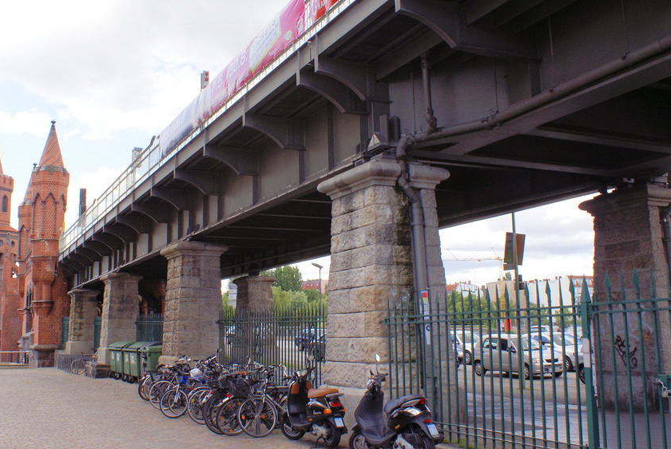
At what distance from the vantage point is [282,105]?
38.3 ft

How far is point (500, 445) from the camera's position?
8746 mm

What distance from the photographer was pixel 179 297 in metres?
17.7

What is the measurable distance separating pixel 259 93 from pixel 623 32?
20.1ft

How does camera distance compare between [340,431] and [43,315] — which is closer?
[340,431]

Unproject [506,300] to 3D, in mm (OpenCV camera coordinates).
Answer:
(1914, 851, 7849)

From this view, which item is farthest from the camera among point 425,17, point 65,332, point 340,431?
point 65,332

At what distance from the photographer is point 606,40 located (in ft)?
23.8

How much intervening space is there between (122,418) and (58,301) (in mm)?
27348

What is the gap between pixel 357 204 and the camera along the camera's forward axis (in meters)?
10.1

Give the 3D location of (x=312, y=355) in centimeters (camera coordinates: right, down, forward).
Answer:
(-45, 251, 1319)

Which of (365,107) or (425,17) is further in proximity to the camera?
(365,107)

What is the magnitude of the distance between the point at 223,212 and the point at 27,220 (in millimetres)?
40186

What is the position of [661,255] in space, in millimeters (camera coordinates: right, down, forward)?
(5403, 501, 11747)

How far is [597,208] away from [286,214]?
6.50 meters

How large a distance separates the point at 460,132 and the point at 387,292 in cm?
242

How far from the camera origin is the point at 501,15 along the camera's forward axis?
314 inches

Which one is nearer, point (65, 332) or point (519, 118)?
point (519, 118)

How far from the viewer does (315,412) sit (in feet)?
31.5

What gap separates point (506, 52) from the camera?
7.99 metres

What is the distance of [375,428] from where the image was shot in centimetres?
865

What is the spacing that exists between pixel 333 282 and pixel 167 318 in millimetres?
9537

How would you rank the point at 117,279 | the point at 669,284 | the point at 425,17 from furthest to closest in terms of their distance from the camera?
the point at 117,279, the point at 669,284, the point at 425,17
